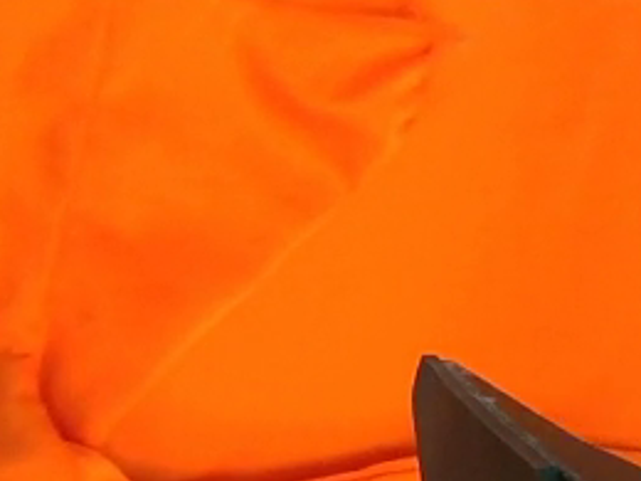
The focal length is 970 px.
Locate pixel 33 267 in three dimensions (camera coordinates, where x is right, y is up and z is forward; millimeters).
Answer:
(-87, -8, 283)

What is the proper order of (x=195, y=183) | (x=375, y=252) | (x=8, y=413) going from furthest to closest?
(x=375, y=252)
(x=195, y=183)
(x=8, y=413)

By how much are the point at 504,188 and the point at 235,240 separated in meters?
0.142

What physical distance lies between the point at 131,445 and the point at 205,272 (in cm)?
6.2

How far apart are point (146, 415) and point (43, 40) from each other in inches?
4.90

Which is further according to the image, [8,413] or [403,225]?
[403,225]

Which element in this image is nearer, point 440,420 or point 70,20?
point 440,420

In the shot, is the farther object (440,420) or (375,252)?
(375,252)

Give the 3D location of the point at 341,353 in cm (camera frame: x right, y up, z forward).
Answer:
(0.7, -4.3, 36.6)

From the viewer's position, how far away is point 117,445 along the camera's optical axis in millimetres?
306

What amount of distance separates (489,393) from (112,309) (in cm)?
18.9

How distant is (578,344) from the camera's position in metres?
0.458

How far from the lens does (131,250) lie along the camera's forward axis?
30.4cm

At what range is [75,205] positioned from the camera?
292 mm

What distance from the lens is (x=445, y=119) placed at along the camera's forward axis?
0.401 metres

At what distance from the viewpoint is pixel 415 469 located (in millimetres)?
378

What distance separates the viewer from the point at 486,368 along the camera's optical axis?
0.419 metres

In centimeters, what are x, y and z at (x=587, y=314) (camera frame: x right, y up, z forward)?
(12.0, -3.4, 46.1)

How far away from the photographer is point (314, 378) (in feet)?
1.174

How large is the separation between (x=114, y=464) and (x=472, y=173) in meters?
0.199

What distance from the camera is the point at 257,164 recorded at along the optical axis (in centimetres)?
33.6

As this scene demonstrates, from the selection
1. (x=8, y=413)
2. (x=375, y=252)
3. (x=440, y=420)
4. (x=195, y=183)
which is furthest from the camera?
(x=375, y=252)

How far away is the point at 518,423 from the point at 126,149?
0.687 ft
